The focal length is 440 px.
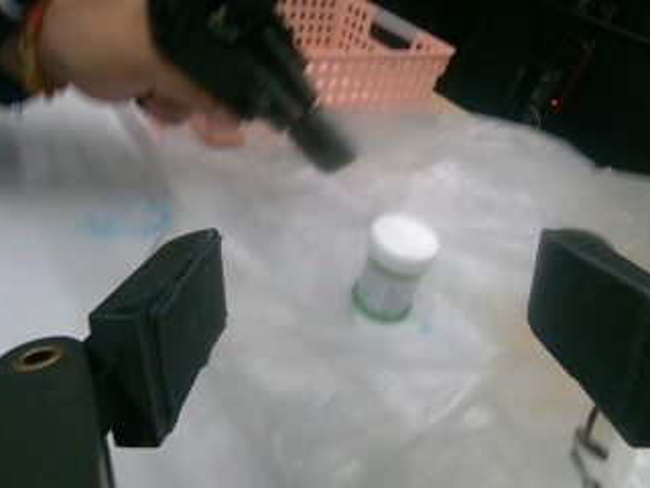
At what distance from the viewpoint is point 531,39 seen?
1.473m

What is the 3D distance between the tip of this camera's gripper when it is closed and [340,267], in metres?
0.191

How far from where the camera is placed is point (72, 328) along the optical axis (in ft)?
0.760

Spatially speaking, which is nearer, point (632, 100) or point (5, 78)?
point (5, 78)

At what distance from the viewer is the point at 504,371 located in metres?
0.259

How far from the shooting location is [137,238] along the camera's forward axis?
0.951 ft

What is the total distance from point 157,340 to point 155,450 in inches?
6.07

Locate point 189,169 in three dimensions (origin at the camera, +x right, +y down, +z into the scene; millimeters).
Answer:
(-108, -60, 359)

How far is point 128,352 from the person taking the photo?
2.61 inches

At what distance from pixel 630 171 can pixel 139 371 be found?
190.0cm

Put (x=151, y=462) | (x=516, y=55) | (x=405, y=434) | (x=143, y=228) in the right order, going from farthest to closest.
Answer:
1. (x=516, y=55)
2. (x=143, y=228)
3. (x=405, y=434)
4. (x=151, y=462)

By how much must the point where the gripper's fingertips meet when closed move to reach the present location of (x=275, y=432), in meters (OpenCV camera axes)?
(-0.037, 0.082, 0.097)

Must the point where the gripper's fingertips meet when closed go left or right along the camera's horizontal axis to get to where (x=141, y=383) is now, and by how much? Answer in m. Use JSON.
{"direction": "left", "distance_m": 0.041}

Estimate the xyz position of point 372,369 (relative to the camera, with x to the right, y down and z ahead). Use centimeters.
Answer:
(2.7, 6.9, 24.4)

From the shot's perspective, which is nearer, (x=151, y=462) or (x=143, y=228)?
(x=151, y=462)

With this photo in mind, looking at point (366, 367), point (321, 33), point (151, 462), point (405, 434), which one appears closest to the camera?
point (151, 462)

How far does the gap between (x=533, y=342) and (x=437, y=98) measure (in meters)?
0.446

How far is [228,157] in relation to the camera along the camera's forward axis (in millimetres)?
383

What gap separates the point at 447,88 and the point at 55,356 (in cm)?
159.4

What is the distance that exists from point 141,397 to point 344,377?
0.180 metres

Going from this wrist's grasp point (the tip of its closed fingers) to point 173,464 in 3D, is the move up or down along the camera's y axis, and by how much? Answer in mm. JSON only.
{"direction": "down", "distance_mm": 88}

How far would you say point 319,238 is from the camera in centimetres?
32.3

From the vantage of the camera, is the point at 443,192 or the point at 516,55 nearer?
the point at 443,192

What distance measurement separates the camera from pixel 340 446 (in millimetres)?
208

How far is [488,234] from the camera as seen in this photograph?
0.366 m

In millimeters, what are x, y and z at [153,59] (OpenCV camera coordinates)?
(-89, -96, 232)

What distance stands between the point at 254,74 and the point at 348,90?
0.690 ft
